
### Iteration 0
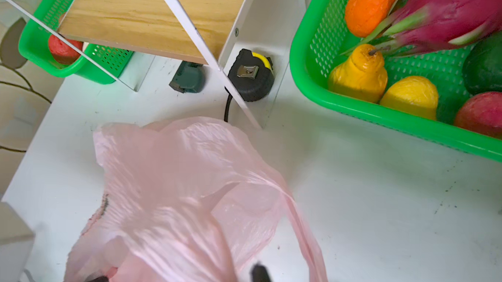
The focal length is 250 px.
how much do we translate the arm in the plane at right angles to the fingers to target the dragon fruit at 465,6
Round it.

right: 0.23 metres; up: 0.09 metres

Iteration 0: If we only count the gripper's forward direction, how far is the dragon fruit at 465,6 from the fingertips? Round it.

roughly 0.22 metres


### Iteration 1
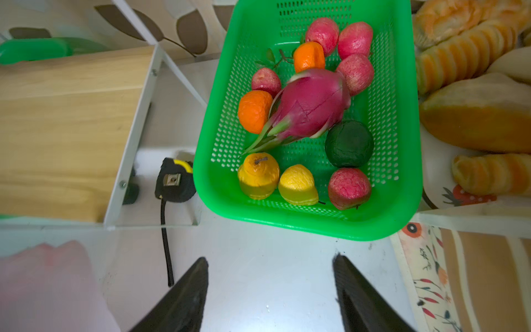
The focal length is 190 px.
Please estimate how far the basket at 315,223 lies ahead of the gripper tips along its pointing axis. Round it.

roughly 0.09 metres


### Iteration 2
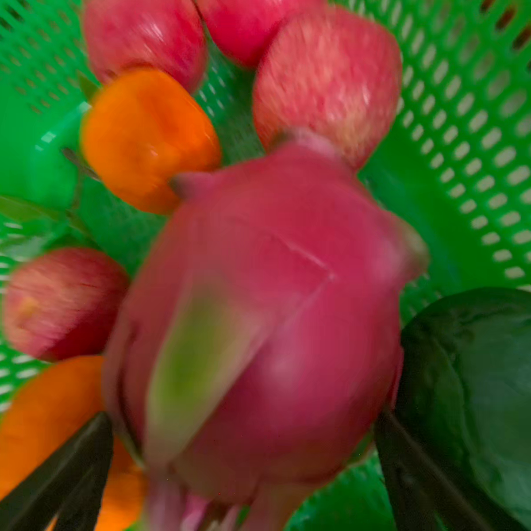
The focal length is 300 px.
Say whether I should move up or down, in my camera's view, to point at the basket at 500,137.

up

